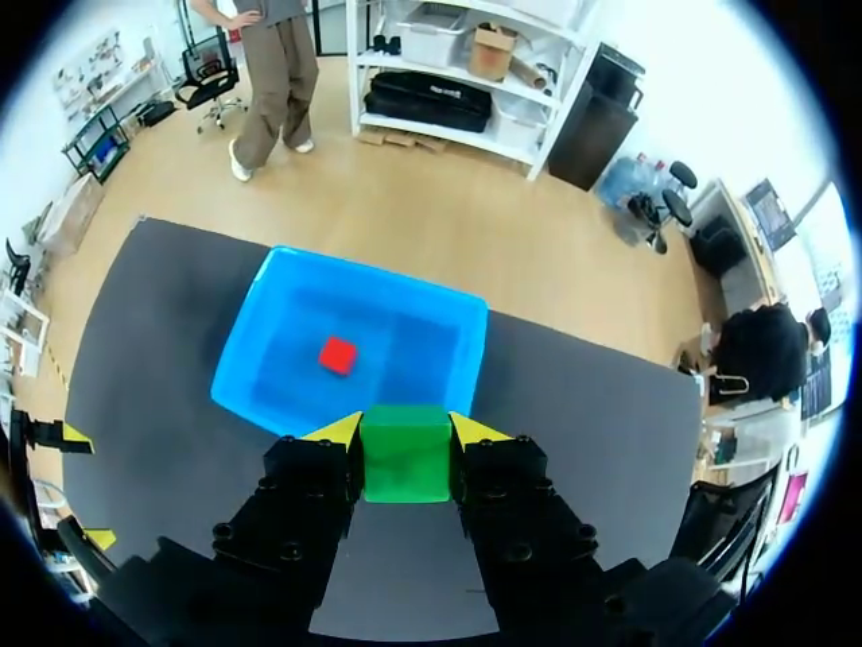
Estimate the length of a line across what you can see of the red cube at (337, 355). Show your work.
Actual size ≈ 3.6 cm
Endpoints: (322, 347), (354, 364)
Apparent size = √((354 − 322)² + (364 − 347)²) = 36 px
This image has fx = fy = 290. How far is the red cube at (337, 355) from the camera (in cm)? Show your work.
Distance = focal length × actual size / apparent size = 290 × 3.6 / 36 = 29.0 cm
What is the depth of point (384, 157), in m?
1.423
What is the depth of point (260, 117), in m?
0.985
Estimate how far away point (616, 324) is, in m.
1.167
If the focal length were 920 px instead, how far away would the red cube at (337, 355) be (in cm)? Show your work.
Distance = focal length × actual size / apparent size = 920 × 3.6 / 36 = 92.0 cm
